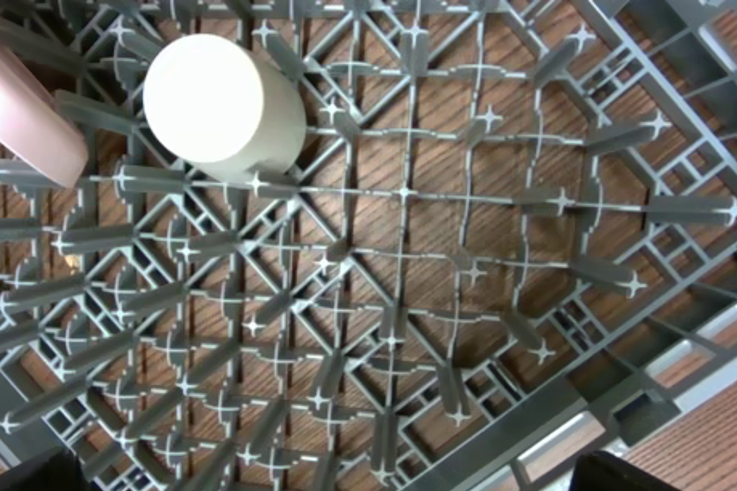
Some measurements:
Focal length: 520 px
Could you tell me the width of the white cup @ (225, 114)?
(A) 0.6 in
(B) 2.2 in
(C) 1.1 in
(B)
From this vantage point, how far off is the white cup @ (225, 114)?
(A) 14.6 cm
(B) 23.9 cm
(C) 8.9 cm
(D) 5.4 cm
(B)
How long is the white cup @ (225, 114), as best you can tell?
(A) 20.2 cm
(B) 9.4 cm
(B)
